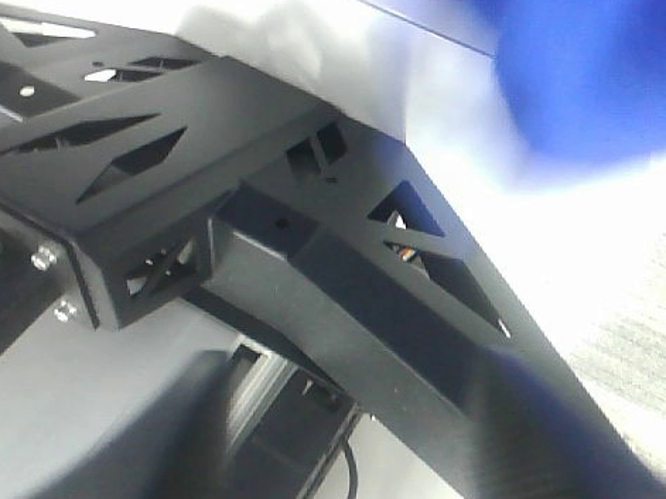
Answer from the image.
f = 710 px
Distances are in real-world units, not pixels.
**Question:** Say how far the point at column 530, row 402 is from the point at column 310, row 441.
**Answer:** The distance is about 0.231 m.

**Question:** How far is the point at column 209, row 256 from me, looking through this camera?
**Answer:** That's 0.298 m.

**Question:** The point at column 310, row 441 is it farther from camera than the point at column 16, row 296?
**Answer:** Yes.

**Question:** How far back from the lens is the point at column 530, row 402?
**Answer:** The depth is 0.097 m.

**Question:** What's the distance to the point at column 105, row 475 from the camera position?
**Answer:** Depth: 0.080 m.

**Question:** The point at column 166, row 437 is how far from the camera?
**Answer:** About 0.088 m.

**Question:** The point at column 184, row 445 is how far from the camera?
**Answer:** It's roughly 0.092 m from the lens.

